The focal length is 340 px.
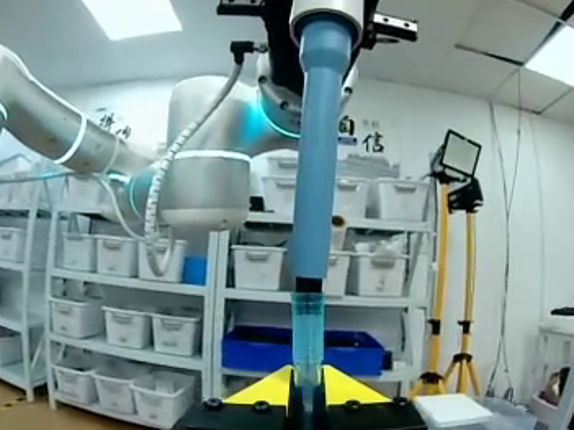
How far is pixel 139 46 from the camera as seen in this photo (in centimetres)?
228.0

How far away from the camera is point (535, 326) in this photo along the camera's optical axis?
212.8 cm

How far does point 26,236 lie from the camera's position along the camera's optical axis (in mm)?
1882

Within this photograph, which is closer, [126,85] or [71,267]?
[71,267]

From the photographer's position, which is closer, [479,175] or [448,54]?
[448,54]

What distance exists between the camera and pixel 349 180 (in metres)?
1.899

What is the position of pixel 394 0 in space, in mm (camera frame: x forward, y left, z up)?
(1698, -611, 1294)

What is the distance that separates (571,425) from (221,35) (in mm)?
3150

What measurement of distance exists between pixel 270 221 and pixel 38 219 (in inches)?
75.29

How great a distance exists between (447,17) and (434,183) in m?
1.084

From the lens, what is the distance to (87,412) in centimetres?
174.3

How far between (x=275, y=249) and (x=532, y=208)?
2.155m

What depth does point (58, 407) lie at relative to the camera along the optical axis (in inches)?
66.47

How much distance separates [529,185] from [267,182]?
7.106ft

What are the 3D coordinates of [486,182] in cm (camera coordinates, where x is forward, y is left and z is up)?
(237.7, -155.2, 28.5)

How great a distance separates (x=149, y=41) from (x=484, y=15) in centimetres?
231.3

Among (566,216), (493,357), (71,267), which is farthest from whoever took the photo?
(566,216)

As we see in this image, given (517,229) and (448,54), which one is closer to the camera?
(448,54)

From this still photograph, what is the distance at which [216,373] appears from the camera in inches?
66.75

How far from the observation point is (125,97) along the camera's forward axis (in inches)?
105.70

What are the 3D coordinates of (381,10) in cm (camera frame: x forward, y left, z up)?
(180.2, -55.5, 127.4)

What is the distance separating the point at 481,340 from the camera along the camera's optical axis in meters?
2.123

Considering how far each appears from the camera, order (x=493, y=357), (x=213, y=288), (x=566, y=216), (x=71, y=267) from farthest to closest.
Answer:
(x=566, y=216) → (x=493, y=357) → (x=71, y=267) → (x=213, y=288)
